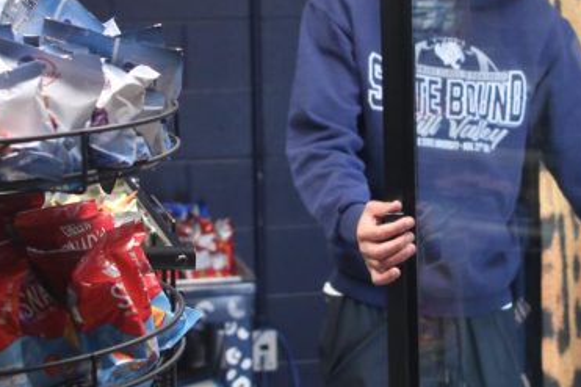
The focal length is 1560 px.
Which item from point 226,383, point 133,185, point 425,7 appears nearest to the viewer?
point 133,185

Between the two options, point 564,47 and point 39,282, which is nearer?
point 39,282

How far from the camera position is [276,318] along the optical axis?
5.04 meters

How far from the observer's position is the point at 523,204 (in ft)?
9.70

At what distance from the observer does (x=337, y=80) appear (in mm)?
3140

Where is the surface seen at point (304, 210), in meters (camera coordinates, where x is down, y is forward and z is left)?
(0.05, 4.96, -0.05)

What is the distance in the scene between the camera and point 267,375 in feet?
16.4

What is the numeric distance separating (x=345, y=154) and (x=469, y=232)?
1.07 feet

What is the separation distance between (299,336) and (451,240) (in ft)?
7.29

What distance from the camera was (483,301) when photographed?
115 inches

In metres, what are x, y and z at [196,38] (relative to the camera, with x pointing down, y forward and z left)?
(-0.48, 4.86, 0.29)

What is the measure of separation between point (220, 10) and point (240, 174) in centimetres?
52

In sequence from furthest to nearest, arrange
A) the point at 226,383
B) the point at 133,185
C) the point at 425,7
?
1. the point at 226,383
2. the point at 425,7
3. the point at 133,185

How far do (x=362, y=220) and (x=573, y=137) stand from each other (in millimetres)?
508

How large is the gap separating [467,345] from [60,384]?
176 cm

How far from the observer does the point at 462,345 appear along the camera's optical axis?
2.94 m

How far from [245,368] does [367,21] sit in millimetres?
1449

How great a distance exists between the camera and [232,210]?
4935mm

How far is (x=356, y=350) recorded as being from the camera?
332 cm

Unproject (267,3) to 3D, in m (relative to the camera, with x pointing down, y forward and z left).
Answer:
(-0.59, 4.88, 0.07)

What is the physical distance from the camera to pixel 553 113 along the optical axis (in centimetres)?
289

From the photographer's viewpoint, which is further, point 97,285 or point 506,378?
point 506,378

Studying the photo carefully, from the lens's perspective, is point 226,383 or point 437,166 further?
point 226,383
